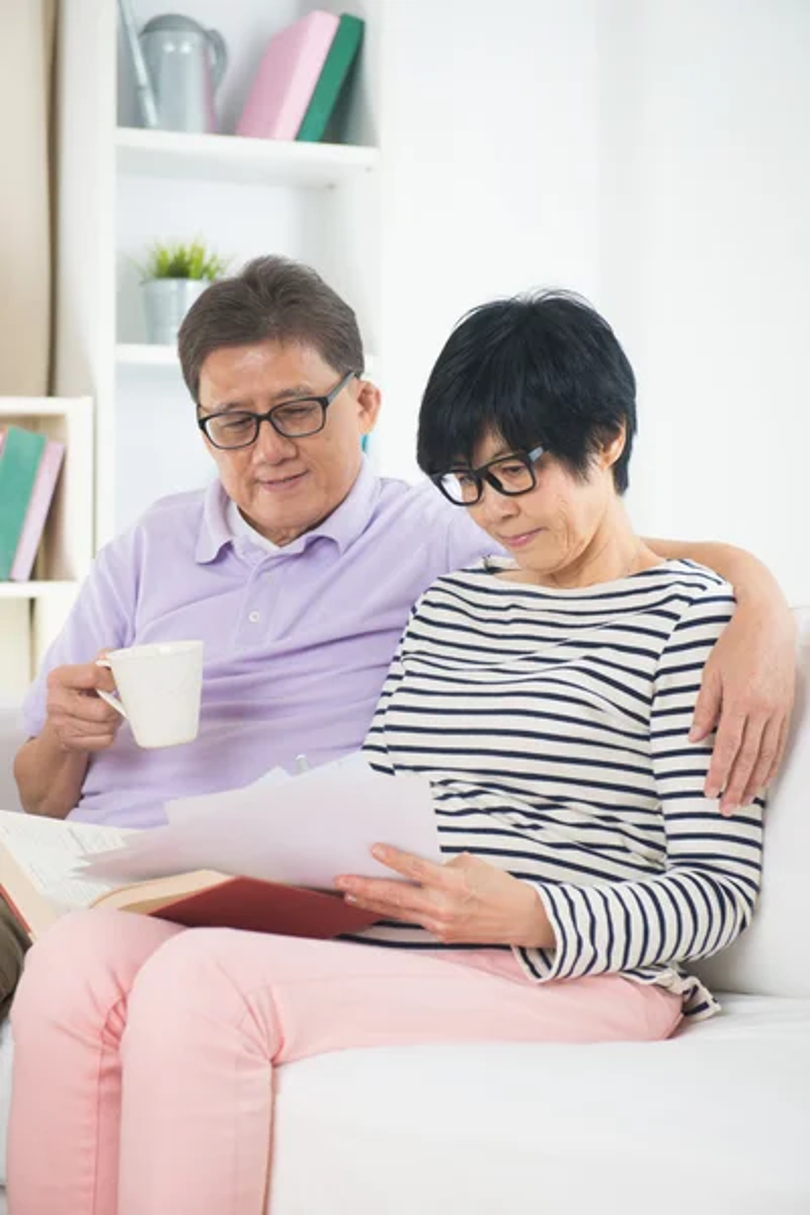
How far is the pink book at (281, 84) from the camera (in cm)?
304.5
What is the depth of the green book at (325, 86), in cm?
307.8
